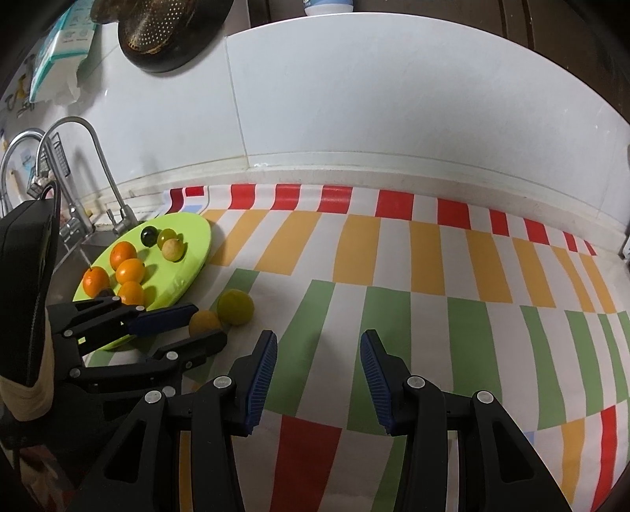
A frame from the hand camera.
1. I want to know how far the point at [221, 177] is from the camera. I need it in inches.
12.6 inches
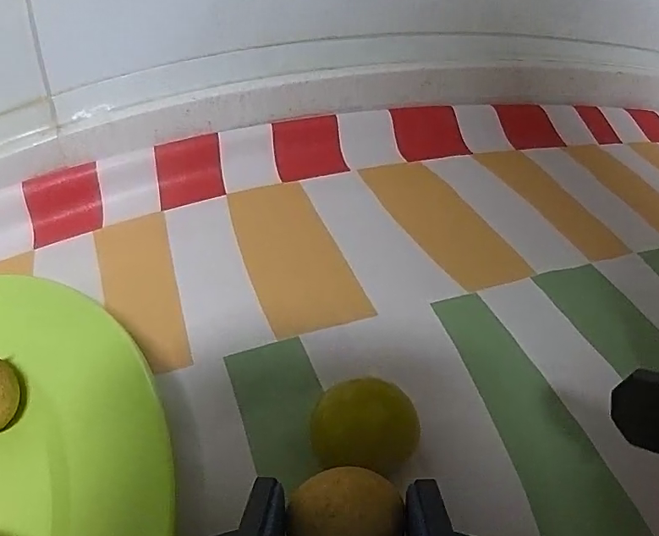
2. I want to know how far the point at [85, 25] is from the camera. I need it in inches.
8.8 inches
